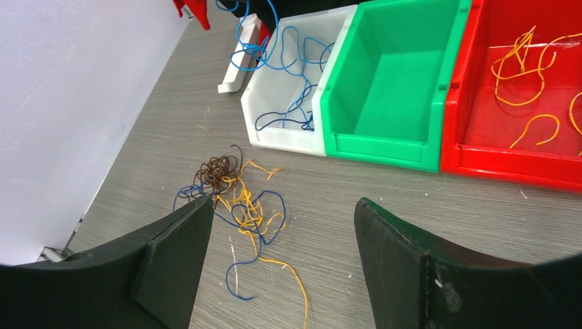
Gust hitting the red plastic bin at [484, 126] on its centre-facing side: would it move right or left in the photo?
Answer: right
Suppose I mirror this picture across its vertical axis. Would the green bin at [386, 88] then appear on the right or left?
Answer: left
